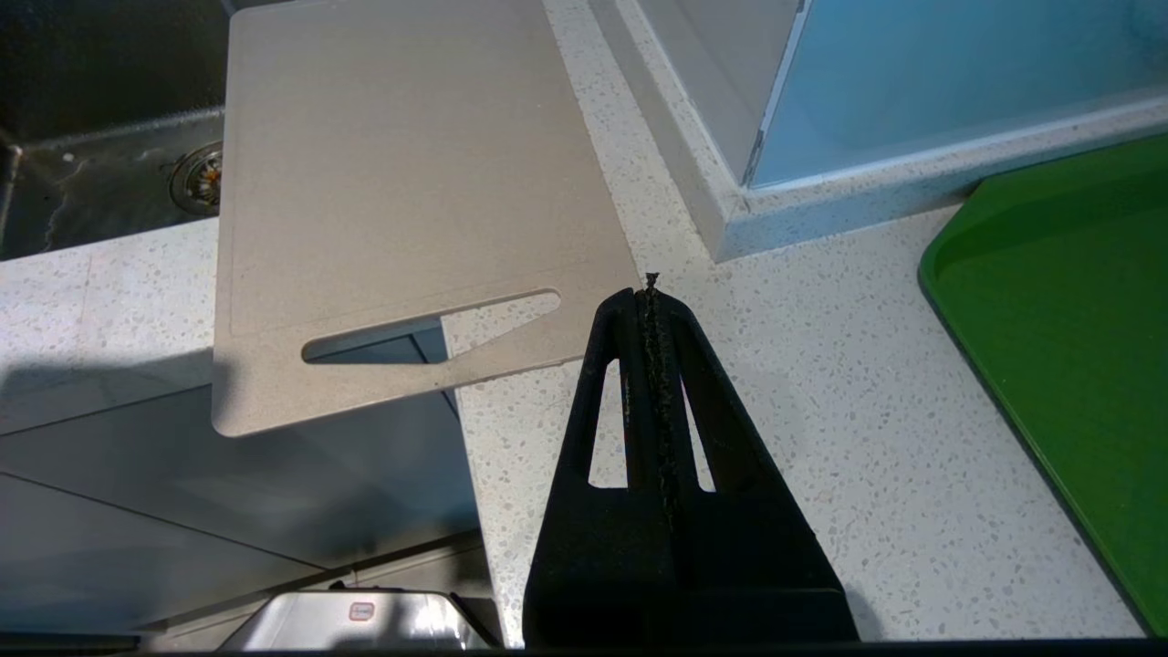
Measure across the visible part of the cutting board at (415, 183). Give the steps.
Physical size ≈ 24.8 cm
Opposite edges: (220, 228), (590, 143)
Size in the image = sqrt((590 - 220)^2 + (228 - 143)^2) = 380 px
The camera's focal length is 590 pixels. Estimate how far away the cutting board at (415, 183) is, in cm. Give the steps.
Distance from the camera = focal length * physical size / size in the image = 590 * 24.8 / 380 = 38.5 cm
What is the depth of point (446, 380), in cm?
32.3
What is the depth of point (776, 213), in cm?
33.5
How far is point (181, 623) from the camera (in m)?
1.01
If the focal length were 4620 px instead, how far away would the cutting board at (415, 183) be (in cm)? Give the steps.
Distance from the camera = focal length * physical size / size in the image = 4620 * 24.8 / 380 = 301.5 cm
